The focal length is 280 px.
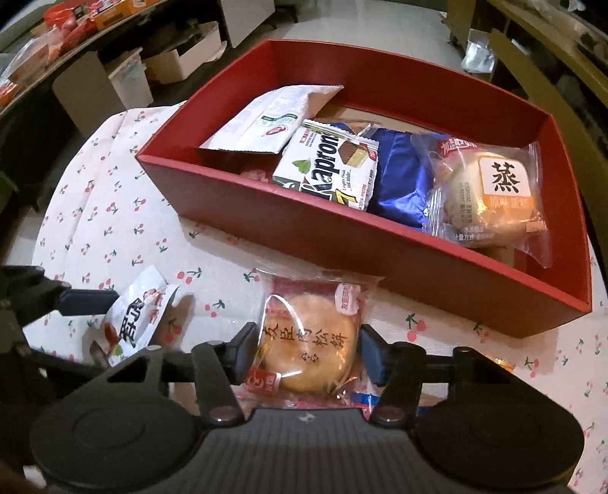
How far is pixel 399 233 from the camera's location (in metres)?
0.113

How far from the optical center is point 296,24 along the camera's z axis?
108.3cm

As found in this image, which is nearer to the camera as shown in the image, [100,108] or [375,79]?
[375,79]

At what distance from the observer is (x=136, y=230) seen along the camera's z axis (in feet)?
0.682

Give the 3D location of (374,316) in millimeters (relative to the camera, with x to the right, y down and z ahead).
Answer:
(41, 31, 166)

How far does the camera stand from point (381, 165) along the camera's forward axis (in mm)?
182

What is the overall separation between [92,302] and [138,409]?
0.478 feet

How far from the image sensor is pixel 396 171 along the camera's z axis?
17.3 centimetres

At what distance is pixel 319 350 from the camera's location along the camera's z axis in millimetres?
126

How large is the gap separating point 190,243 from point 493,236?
0.199 metres

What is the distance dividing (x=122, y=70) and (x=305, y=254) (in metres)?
0.604

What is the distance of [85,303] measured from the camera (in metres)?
0.145

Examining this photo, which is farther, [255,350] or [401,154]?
[401,154]

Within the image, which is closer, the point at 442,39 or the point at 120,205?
the point at 120,205

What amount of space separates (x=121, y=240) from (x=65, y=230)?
0.097m

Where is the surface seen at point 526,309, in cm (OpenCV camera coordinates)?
(11.6, 2.3, 11.5)

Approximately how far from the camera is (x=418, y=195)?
0.159 metres
